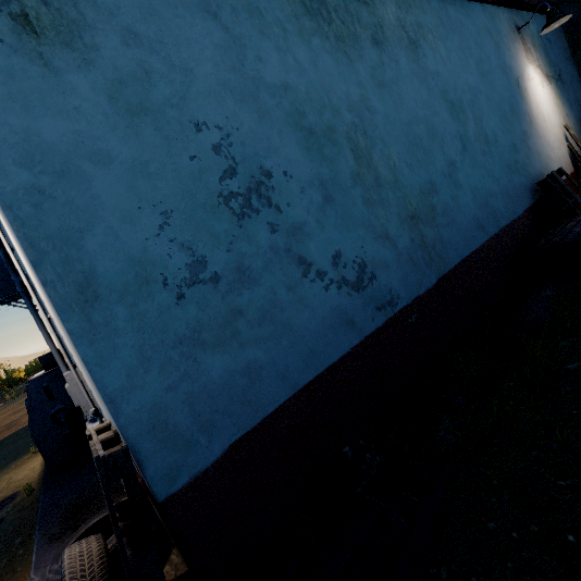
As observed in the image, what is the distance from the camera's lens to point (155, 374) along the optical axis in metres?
1.96

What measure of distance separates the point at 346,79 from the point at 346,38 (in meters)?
0.48

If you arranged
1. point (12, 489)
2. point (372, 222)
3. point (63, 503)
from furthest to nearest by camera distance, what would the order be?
point (12, 489)
point (63, 503)
point (372, 222)

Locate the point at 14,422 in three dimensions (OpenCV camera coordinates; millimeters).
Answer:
(-11491, 5482, 15565)

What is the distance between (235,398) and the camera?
7.14 feet

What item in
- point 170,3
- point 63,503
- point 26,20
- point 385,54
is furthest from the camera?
point 63,503

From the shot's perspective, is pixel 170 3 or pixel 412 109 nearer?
pixel 170 3

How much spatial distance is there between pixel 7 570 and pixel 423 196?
586 cm

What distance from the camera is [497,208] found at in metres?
4.36

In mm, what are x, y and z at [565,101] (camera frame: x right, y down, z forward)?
(5633, -3867, 6630)

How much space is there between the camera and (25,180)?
1.76 m

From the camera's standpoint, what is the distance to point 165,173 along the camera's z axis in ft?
6.98

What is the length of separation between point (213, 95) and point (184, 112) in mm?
283

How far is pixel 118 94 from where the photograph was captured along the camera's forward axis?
2038 mm

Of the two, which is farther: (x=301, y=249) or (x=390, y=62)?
(x=390, y=62)

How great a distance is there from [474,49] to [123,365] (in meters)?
5.97

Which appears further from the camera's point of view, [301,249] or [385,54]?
[385,54]

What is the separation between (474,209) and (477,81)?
2081mm

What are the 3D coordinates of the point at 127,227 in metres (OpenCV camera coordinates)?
(-0.90, -0.35, 1.98)

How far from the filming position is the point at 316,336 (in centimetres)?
255

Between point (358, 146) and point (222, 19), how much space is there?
1447mm

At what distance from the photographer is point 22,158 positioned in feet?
5.78

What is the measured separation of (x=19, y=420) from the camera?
51.2ft
